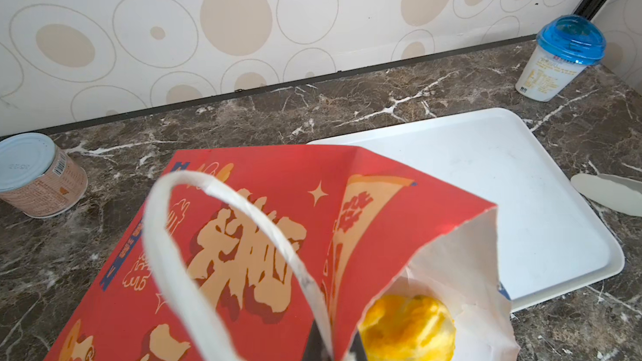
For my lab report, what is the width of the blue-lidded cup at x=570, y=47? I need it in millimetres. about 92 millimetres
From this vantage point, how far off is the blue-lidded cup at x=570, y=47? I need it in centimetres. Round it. about 45 centimetres
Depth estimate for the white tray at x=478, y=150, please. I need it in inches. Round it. about 18 inches
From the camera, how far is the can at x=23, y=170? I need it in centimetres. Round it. about 32 centimetres
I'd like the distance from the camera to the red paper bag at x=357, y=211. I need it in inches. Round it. about 4 inches
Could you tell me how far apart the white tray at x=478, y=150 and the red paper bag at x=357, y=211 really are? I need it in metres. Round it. about 0.42 metres
